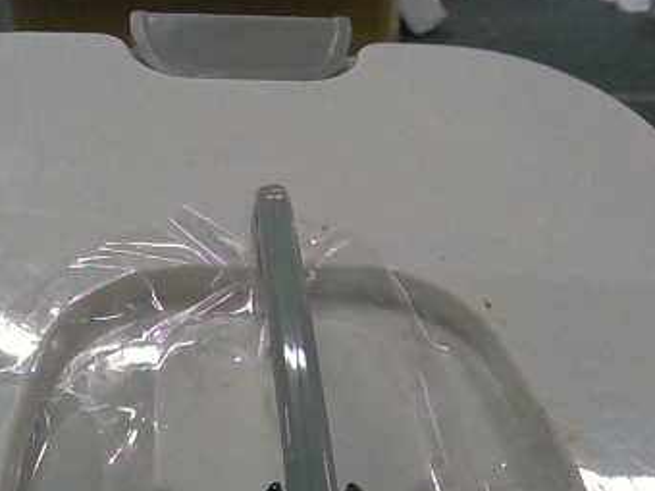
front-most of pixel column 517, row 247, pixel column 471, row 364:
Pixel column 471, row 364
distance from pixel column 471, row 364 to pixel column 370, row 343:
2.0cm
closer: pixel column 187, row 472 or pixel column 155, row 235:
Pixel column 187, row 472
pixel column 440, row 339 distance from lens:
15.5cm
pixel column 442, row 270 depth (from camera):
16.7cm
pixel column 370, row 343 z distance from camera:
15.1cm
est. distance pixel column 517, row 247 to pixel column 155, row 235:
7.9cm
